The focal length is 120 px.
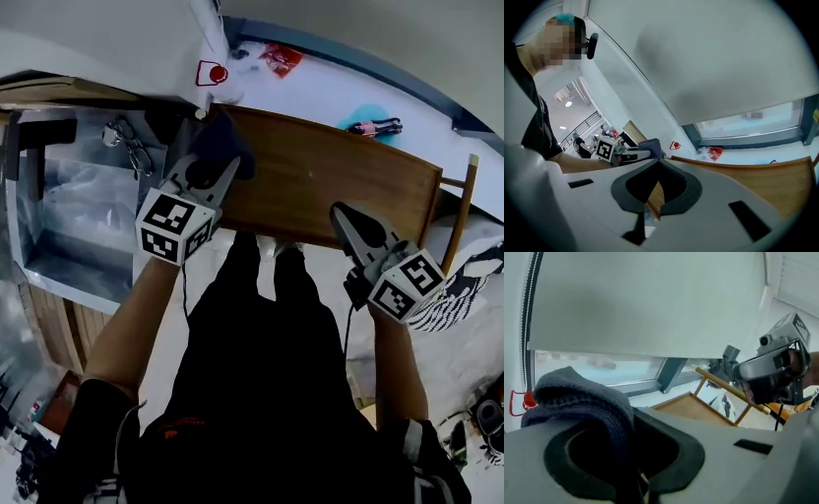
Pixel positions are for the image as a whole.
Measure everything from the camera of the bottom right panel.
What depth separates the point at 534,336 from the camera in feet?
0.66

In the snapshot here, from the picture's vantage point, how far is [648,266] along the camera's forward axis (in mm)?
308

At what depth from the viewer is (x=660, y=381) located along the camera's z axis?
107.2 centimetres

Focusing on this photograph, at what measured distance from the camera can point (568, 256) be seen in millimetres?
146

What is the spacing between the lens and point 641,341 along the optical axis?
0.48 meters

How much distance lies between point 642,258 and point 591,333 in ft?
0.96

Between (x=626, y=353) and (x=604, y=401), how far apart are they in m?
0.41

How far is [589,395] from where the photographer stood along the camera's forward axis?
7.3 cm

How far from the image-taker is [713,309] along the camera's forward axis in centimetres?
77.4

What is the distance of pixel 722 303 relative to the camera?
2.722 ft

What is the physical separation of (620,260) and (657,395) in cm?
90.5

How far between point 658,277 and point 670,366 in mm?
695

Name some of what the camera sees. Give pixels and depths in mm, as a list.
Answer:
- cloth (589,401): 73 mm

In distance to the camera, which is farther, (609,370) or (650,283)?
(609,370)

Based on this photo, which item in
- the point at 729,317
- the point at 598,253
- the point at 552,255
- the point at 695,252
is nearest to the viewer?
the point at 552,255

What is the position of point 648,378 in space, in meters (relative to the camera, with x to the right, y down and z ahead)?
(-0.102, 0.005, 1.033)

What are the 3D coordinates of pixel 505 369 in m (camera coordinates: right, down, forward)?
(-0.286, 0.007, 0.121)

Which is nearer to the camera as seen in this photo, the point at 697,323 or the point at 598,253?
the point at 598,253
